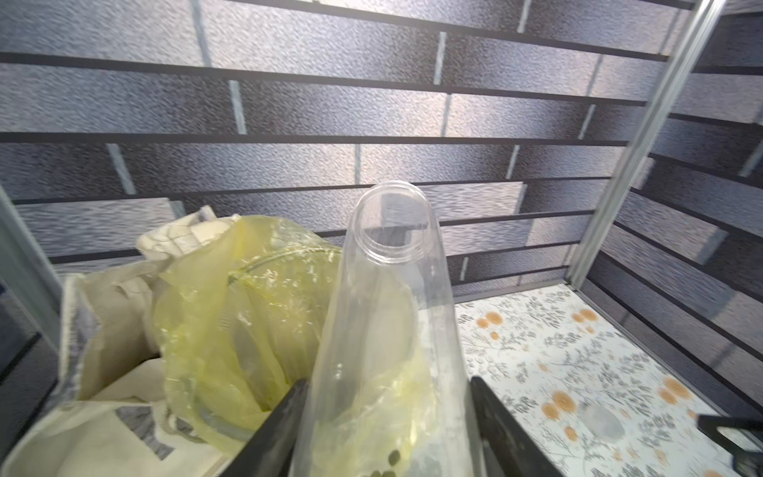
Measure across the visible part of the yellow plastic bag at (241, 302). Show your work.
True size ≈ 21.4 cm
Endpoints: (206, 440), (263, 216)
Size in pixels = √((263 - 206)² + (440 - 216)²) = 231 px
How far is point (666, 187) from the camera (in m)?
0.63
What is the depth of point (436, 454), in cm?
7.8
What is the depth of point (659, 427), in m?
0.48
